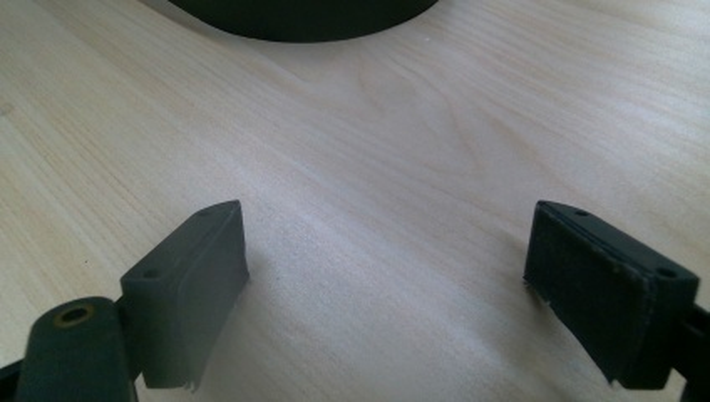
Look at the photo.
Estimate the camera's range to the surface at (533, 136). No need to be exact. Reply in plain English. Close to 12 cm.
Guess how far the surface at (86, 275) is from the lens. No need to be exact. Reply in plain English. 10 cm or so.
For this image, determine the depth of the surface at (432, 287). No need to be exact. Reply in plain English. Its depth is about 10 cm.
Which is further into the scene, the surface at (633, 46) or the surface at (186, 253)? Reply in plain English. My answer is the surface at (633, 46).
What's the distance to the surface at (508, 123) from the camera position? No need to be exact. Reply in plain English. 13 cm or so.
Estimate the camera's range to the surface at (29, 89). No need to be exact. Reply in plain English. Looks like 14 cm.
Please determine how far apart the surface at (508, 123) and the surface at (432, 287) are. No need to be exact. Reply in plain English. That's roughly 7 cm.
